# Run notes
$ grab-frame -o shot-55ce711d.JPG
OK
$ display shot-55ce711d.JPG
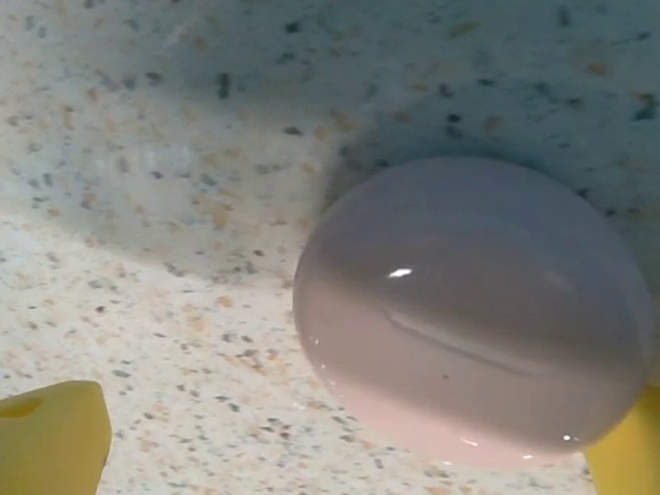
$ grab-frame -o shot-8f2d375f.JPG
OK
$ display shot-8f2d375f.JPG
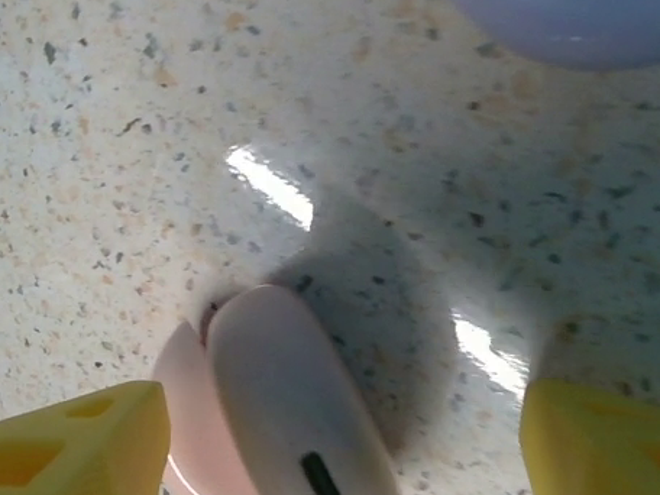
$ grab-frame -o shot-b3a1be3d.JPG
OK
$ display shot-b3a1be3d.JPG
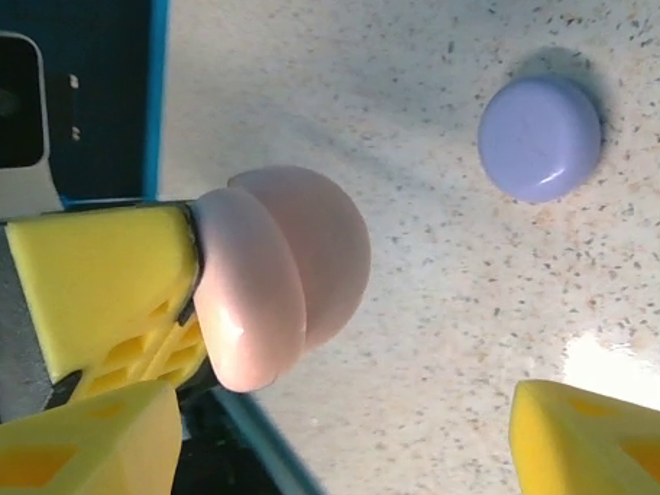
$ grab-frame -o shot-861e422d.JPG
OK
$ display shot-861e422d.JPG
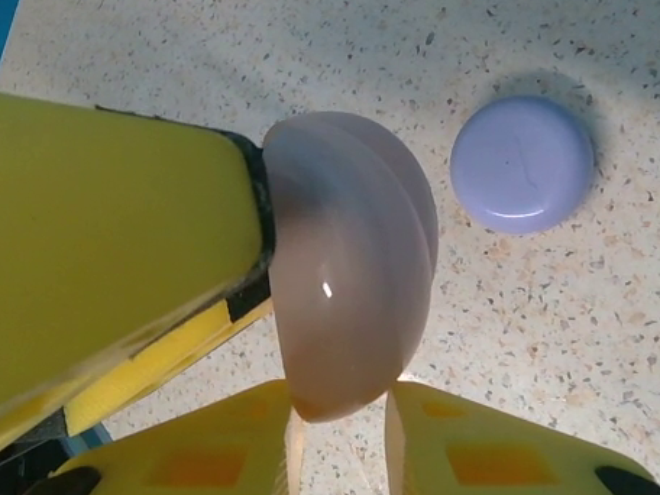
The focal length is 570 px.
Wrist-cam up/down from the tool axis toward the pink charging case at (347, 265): Up.
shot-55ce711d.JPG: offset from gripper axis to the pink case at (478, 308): Right 0.7 inches, up 1.1 inches.
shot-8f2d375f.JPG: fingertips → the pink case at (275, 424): 0.5 inches.
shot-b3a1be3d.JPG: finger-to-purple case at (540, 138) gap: 5.9 inches.
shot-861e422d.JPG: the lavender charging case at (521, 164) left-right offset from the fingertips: Right 2.4 inches.
